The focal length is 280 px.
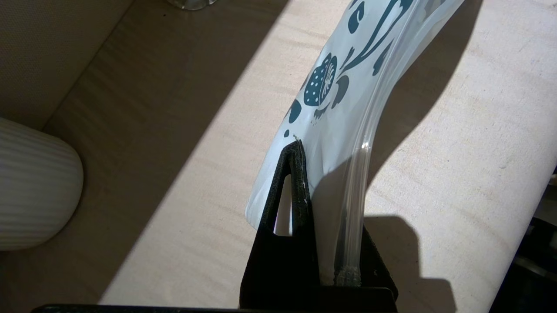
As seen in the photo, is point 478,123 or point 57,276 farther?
point 57,276

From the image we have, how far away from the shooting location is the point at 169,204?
0.20 meters

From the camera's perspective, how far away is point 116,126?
23.3cm

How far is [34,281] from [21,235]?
0.04 m

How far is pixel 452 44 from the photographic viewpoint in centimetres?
18.8

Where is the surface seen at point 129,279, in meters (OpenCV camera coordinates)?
(-0.102, 0.081, 0.191)

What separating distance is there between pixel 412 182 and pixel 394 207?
0.063ft

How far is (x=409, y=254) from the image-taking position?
160 millimetres

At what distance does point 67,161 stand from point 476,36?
0.30 m

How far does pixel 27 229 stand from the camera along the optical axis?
0.636ft

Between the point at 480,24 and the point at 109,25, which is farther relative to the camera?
the point at 109,25

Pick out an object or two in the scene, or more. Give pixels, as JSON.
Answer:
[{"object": "printed bag", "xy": [347, 86]}]

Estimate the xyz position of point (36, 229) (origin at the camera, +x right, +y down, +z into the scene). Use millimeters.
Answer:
(-171, 49, 199)

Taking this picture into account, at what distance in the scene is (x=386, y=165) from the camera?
17.6 cm

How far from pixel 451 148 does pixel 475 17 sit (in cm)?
9.6

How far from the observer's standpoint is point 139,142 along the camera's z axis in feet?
0.73

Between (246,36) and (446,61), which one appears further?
(246,36)

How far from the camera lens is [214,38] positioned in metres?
0.23
